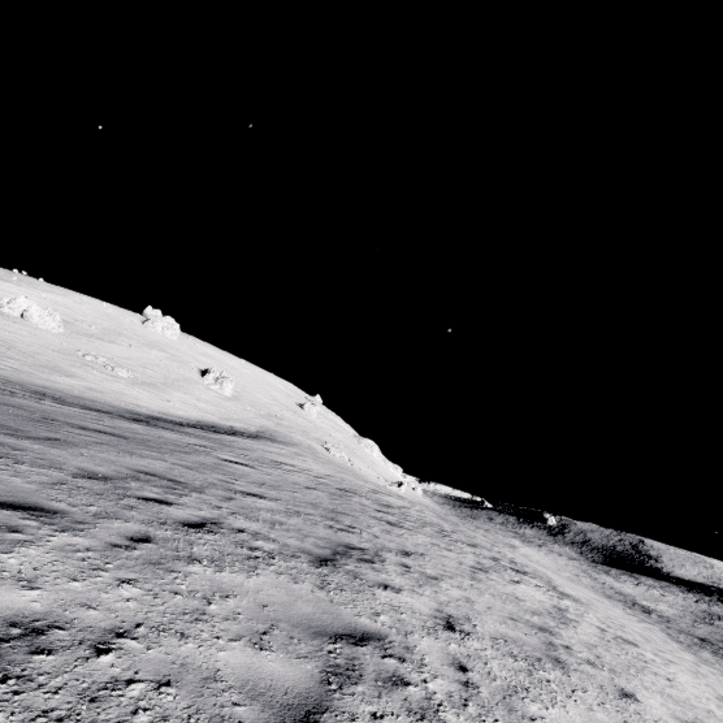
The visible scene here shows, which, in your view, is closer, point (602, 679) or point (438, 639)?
point (438, 639)

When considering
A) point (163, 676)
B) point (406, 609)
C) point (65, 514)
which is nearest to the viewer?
point (163, 676)

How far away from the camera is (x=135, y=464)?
891cm

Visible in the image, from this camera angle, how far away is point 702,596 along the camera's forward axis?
207 ft

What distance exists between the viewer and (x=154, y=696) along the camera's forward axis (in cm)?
251

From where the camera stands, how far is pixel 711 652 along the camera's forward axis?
98.3ft

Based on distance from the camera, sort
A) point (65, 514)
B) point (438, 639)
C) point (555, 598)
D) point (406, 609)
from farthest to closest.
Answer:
point (555, 598) > point (406, 609) > point (438, 639) > point (65, 514)

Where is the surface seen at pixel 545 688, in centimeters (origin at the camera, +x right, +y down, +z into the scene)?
(237, 427, 525)

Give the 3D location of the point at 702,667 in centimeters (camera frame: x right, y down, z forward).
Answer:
(1411, 1281, 1707)

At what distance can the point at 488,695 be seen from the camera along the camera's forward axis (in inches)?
171

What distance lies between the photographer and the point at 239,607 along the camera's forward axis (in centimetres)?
410

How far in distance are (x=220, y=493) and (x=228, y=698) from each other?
22.4ft

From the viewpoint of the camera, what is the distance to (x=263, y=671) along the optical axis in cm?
319

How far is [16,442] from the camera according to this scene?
7.47m

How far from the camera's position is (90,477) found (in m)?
6.69

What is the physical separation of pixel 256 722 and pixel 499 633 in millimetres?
5592

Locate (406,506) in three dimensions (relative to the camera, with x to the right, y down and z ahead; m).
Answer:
(2.39, 8.05, 22.40)

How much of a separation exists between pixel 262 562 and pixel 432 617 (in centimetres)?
274

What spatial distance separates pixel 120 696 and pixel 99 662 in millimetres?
348

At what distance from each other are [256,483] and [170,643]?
9.58 metres

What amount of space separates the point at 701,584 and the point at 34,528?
345 ft

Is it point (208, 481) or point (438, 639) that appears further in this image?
point (208, 481)
